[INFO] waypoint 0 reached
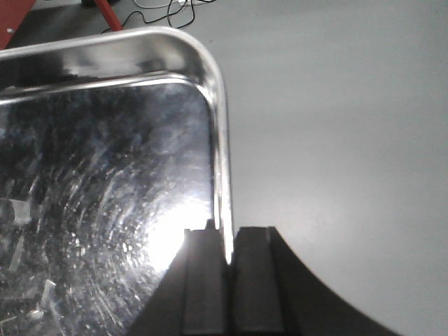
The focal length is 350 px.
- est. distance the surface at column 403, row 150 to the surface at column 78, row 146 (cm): 113.6
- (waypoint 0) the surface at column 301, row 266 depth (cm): 9.3
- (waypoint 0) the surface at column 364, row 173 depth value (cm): 107.1
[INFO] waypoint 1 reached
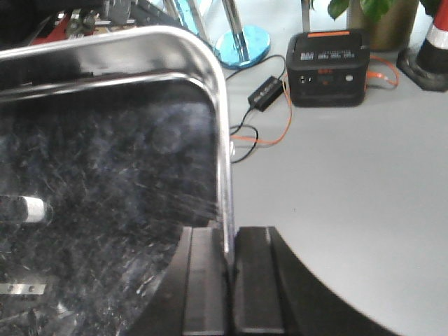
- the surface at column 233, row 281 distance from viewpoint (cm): 9.8
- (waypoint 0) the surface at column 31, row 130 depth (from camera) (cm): 18.7
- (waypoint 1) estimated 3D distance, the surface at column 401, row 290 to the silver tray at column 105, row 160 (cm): 100.8
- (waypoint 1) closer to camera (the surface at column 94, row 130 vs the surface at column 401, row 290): surface at column 94, row 130
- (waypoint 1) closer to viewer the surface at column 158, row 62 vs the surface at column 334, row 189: surface at column 158, row 62
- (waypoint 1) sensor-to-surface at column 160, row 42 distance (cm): 17.9
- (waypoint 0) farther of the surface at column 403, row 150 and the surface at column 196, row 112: surface at column 403, row 150
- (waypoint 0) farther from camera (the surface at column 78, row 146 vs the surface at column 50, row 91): surface at column 50, row 91
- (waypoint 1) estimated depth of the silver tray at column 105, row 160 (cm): 20.2
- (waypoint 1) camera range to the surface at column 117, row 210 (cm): 19.2
